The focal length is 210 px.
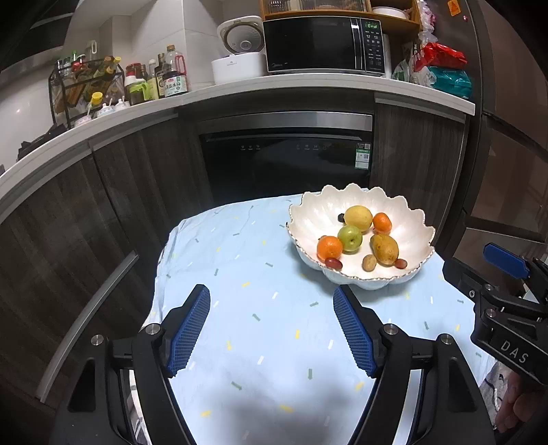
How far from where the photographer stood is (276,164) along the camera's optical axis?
26.44 inches

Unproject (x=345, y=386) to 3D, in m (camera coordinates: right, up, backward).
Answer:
(0.090, -0.188, -0.195)

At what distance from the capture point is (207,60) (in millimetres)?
719

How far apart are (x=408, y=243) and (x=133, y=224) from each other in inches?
27.30

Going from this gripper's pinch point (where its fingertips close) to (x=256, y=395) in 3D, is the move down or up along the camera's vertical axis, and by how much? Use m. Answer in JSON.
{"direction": "down", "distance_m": 0.162}

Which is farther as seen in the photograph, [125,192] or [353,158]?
[353,158]

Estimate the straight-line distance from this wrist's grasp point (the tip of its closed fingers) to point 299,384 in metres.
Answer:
0.173

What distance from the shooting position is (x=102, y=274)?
0.418m

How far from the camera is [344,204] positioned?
0.462m

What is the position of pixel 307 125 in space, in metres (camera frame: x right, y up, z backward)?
(0.106, 0.318, -0.561)

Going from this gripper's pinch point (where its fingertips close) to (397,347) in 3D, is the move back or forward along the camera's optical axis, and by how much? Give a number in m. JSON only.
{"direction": "back", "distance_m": 0.070}

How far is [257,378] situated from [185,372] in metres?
0.099

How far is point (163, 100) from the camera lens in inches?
19.65

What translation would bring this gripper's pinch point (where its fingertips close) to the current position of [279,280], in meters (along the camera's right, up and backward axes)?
(0.013, -0.046, -0.222)

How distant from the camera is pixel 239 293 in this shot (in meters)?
0.334

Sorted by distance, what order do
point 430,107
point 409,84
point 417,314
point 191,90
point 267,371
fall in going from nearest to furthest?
1. point 267,371
2. point 417,314
3. point 409,84
4. point 430,107
5. point 191,90

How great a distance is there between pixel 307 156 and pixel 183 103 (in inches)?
18.30

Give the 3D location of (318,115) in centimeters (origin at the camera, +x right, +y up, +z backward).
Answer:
(13.6, 33.7, -53.1)

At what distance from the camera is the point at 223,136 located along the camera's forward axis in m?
0.656

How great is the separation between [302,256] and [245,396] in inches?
8.57

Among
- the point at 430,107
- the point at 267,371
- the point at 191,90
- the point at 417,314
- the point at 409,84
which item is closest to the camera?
the point at 267,371

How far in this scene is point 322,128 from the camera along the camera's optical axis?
55.5 centimetres

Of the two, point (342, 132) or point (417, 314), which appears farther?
point (342, 132)

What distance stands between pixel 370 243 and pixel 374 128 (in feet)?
1.169

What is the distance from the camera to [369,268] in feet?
1.068

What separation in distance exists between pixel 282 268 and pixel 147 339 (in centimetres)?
31.6

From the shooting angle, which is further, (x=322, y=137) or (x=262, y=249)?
(x=322, y=137)
